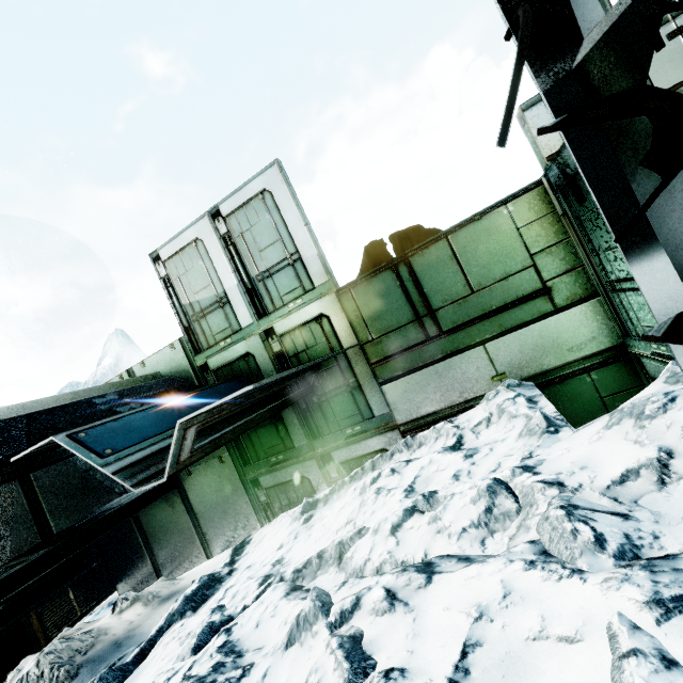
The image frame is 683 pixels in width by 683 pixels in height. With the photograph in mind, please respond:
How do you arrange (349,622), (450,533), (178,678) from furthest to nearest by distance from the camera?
(178,678) → (450,533) → (349,622)

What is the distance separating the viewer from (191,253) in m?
7.15

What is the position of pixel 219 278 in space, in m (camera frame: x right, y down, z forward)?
(-2.50, -1.30, 6.98)

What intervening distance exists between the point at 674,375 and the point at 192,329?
24.4 feet

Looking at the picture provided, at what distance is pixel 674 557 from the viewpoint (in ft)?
5.24

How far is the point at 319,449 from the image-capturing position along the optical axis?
661cm

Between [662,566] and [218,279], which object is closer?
[662,566]

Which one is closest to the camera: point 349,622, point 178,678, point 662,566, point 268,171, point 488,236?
point 662,566

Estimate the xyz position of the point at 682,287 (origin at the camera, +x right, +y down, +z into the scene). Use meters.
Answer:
(1.14, -0.18, 1.14)

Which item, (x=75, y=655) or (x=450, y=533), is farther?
(x=75, y=655)

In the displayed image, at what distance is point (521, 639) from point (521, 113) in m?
5.95

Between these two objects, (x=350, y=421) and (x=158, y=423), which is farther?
(x=350, y=421)

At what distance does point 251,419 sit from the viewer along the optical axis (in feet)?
14.9

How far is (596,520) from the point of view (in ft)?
6.29

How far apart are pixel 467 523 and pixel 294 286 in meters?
4.88

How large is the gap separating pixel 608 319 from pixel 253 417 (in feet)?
16.7

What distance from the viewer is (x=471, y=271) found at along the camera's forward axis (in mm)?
5258

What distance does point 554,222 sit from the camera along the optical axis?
4836mm

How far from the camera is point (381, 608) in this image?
2260mm

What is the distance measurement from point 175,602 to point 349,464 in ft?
11.1

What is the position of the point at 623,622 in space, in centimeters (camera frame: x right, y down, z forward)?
(116, 115, 140)

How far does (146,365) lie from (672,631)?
28.6 feet

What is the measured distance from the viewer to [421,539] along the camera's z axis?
9.77 feet
